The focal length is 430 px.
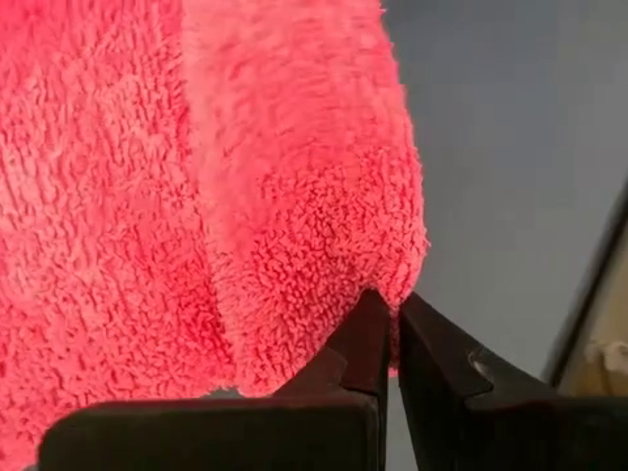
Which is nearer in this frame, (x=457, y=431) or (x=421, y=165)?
(x=457, y=431)

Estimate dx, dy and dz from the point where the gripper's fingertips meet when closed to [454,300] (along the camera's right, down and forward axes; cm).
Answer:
(3.6, 0.5, 5.5)

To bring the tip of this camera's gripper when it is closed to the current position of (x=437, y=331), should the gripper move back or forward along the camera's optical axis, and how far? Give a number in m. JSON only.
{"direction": "back", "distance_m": 0.029}

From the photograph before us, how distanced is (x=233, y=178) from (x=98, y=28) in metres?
0.048

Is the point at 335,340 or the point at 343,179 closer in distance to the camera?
the point at 335,340

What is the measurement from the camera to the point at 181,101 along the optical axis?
0.111m

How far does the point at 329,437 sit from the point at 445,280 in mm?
135

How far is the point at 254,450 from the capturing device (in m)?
0.037

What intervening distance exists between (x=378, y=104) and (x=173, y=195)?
5.9 centimetres

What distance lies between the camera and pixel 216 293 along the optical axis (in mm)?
118

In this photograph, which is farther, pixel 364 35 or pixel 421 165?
pixel 421 165

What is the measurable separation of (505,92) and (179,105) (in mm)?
129

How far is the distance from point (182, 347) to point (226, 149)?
56mm

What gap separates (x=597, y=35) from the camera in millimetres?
185

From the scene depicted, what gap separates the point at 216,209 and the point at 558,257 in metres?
0.152

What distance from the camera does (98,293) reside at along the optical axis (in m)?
0.115

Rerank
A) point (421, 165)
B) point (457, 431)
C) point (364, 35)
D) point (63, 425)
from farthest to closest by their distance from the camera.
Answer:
point (421, 165)
point (364, 35)
point (457, 431)
point (63, 425)

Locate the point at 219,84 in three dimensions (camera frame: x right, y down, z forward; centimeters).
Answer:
(-2.4, -3.8, 11.0)

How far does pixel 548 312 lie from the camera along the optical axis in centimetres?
18.0

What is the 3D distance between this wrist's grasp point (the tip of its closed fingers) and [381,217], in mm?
25

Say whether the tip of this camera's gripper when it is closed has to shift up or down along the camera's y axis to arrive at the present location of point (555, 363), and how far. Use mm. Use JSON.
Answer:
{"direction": "down", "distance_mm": 38}

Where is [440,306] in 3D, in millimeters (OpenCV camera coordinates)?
(49, 28, 161)

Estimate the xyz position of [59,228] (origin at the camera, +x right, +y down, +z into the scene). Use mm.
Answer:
(-63, -2, 110)

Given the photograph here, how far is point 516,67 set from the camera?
0.169 meters

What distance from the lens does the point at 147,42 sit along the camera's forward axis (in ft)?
0.358

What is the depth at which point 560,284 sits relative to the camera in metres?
0.182

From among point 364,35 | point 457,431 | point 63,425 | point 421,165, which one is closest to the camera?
point 63,425
